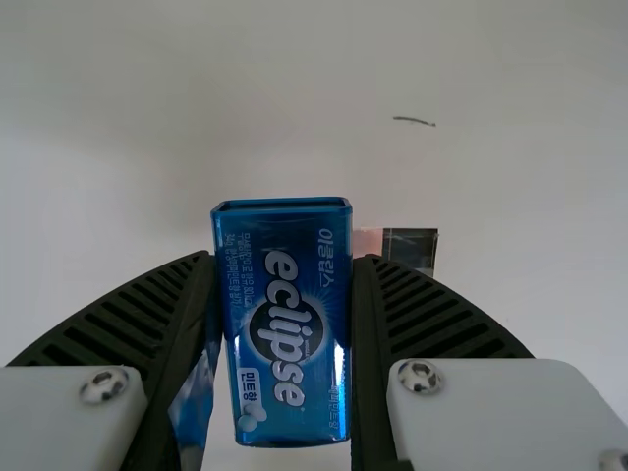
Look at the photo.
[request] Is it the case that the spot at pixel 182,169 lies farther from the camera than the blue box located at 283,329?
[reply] Yes.
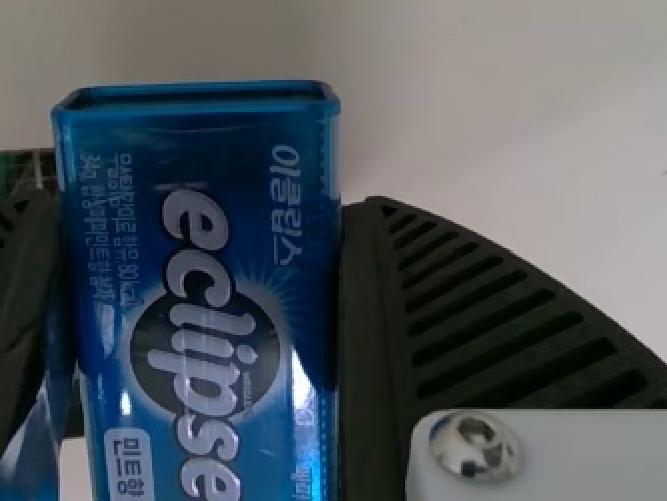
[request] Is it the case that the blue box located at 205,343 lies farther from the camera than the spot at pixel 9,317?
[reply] Yes.
